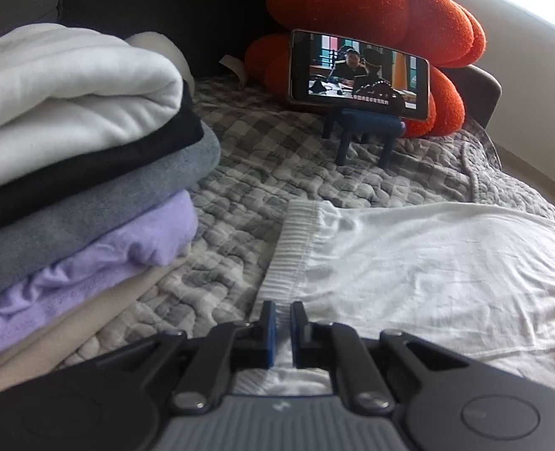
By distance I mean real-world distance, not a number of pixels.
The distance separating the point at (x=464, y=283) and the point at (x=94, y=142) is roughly 238 mm.
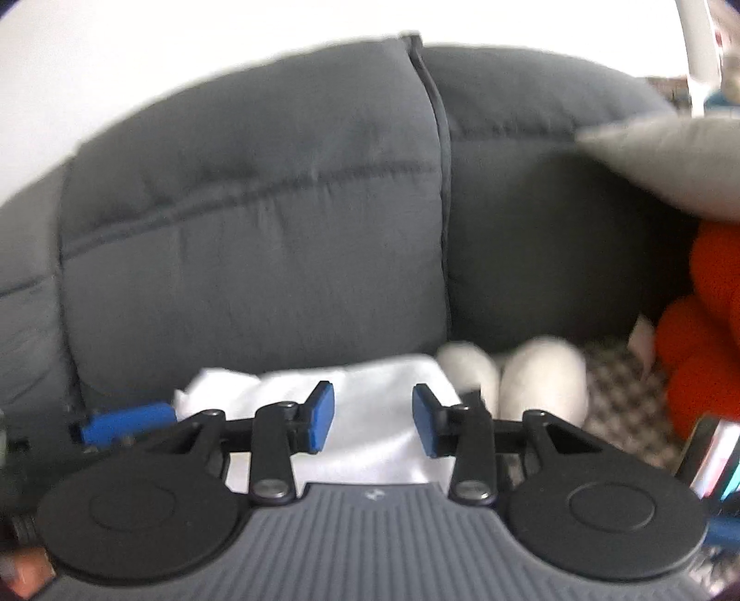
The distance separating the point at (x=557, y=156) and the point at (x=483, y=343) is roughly 256 mm.
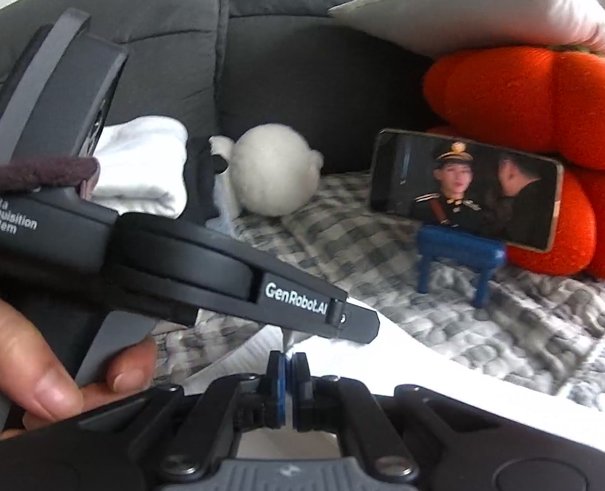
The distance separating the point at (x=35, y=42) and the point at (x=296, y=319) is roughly 118 mm.
